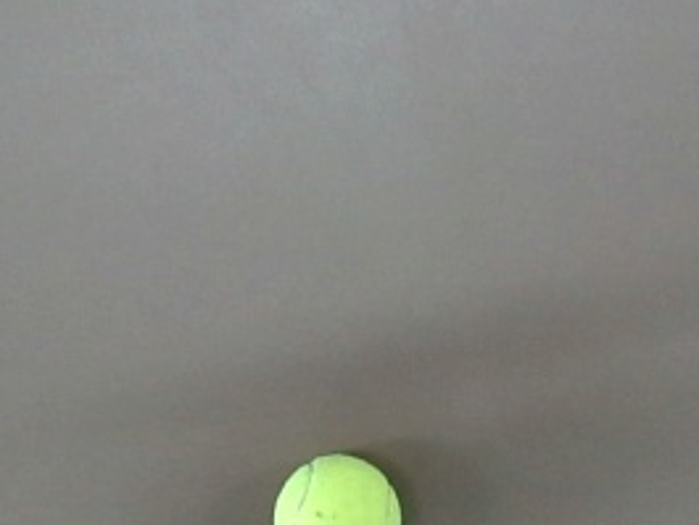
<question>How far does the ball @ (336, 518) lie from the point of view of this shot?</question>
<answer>520 mm.</answer>
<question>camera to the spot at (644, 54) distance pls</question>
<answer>539 mm.</answer>
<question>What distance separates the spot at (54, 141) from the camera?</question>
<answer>561 mm.</answer>
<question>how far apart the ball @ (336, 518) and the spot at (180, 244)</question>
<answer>168 mm.</answer>
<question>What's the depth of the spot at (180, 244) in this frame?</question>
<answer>565 mm.</answer>
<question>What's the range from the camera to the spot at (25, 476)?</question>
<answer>585 mm.</answer>
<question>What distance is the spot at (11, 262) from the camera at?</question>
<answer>570 mm.</answer>
